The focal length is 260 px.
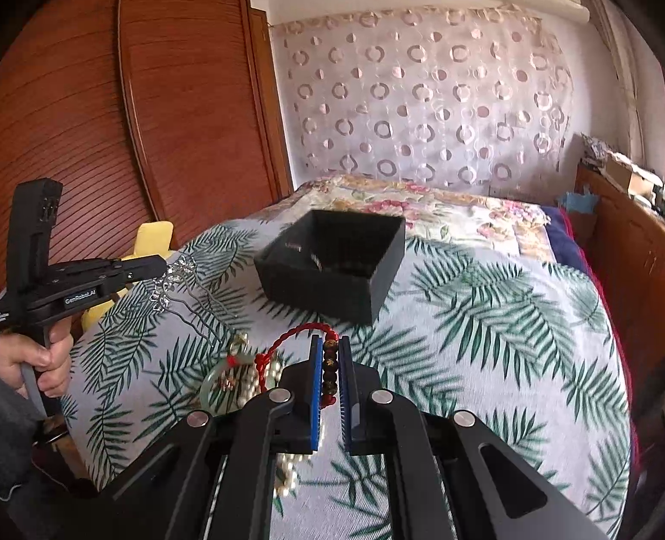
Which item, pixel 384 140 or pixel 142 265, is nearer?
pixel 142 265

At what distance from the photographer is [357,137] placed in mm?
1967

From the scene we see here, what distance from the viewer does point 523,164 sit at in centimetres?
147.0

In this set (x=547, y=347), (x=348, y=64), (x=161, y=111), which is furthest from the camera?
(x=348, y=64)

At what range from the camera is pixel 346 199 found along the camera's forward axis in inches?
50.17

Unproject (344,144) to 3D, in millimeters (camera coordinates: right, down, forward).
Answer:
(99, -1059, 2046)

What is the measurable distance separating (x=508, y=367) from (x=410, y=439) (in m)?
0.183

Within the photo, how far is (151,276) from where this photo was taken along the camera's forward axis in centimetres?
19.8

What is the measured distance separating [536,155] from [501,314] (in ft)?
6.473

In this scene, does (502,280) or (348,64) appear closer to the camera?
(502,280)

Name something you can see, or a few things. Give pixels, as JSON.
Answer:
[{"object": "red cord bracelet", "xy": [304, 337]}, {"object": "pale green bangle", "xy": [211, 382]}, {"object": "comb", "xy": [177, 275]}]

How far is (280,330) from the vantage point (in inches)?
10.10

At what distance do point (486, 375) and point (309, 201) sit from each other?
1.160m

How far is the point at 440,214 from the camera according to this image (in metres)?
1.081

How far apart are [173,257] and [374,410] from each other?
0.472 m

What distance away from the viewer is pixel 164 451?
0.048 meters

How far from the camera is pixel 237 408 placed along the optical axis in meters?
0.186

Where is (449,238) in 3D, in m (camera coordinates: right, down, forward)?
(0.429, -0.120, 0.903)
